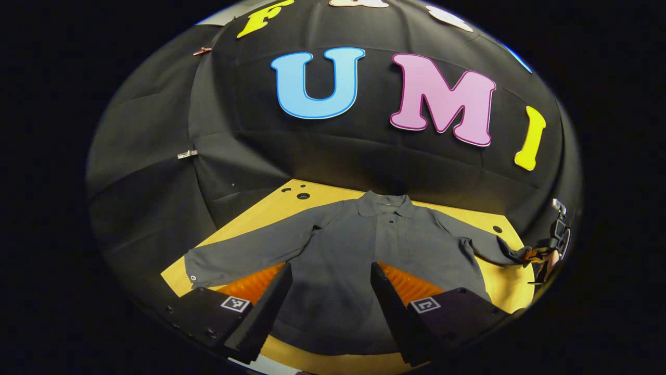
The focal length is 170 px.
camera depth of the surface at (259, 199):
82.4 cm
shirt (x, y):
(364, 250)
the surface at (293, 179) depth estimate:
80.6 cm
